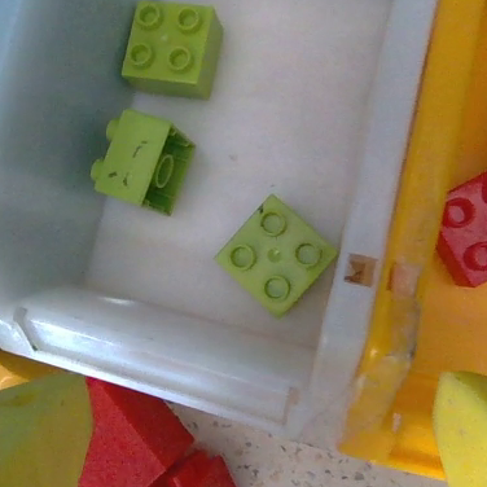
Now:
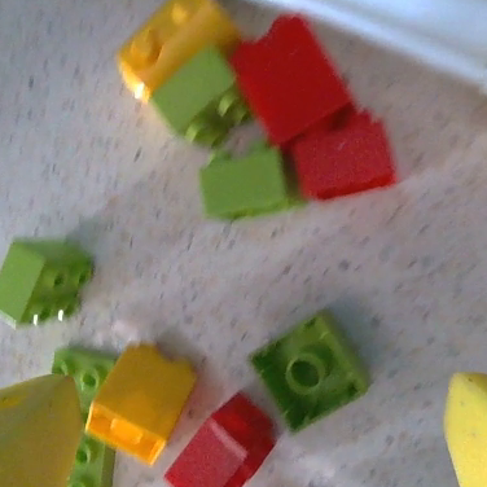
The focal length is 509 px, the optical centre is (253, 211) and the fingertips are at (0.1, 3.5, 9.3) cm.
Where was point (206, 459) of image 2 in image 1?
out of view
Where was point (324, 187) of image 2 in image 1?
out of view
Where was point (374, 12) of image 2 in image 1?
[166, 383]
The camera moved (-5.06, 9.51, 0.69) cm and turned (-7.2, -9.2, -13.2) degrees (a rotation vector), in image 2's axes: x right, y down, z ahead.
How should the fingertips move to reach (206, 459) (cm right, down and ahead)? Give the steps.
Match in image 1: out of view, so can't triangulate
Depth by eye: about 17.9 cm
Right of the camera = (x - centre x) * depth / focal length = (206 - 253) * 17.9 / 509 = -1.7 cm
Down from the camera = (y - centre y) * depth / focal length = (459 - 211) * 17.9 / 509 = 8.7 cm
From the fingertips = (right, down, depth) - fingertips = (-1.7, 8.7, 17.9) - (0.1, 3.5, 9.3) = (-1.8, 5.2, 8.6) cm
Would closing now pinch that exact spot? no
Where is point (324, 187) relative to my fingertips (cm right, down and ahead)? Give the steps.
Match in image 1: out of view, so can't triangulate
Depth by eye: about 17.2 cm
Right of the camera = (x - centre x) * depth / focal length = (324 - 253) * 17.2 / 509 = 2.4 cm
Down from the camera = (y - centre y) * depth / focal length = (187 - 211) * 17.2 / 509 = -0.8 cm
From the fingertips = (right, down, depth) - fingertips = (2.4, -0.8, 17.2) - (0.1, 3.5, 9.3) = (2.3, -4.3, 7.9) cm
Would closing now pinch that exact spot? no
